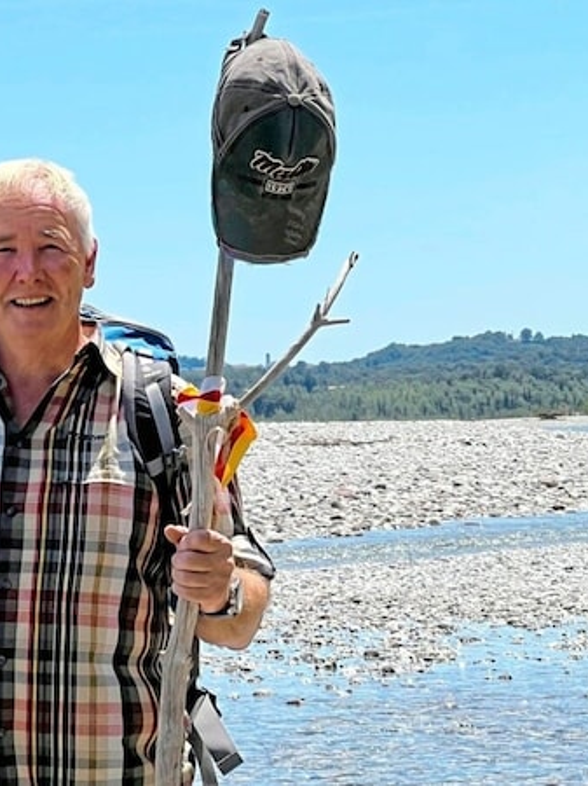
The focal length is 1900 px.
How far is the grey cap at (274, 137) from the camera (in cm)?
289.8
